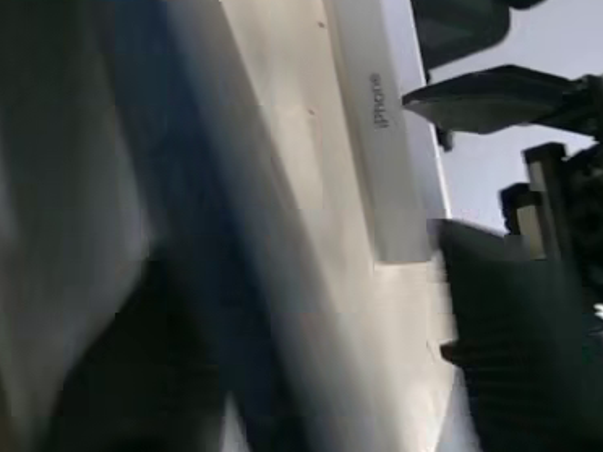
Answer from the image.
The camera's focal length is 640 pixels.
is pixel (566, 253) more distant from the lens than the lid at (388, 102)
No.

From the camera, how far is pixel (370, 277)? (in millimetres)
Approx. 334mm.

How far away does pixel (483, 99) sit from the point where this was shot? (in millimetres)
Approx. 188mm.

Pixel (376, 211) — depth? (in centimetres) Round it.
Approx. 35cm.

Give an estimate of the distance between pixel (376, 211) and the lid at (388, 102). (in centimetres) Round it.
Approx. 6cm.

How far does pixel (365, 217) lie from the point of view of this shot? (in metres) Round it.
Approx. 0.34m.

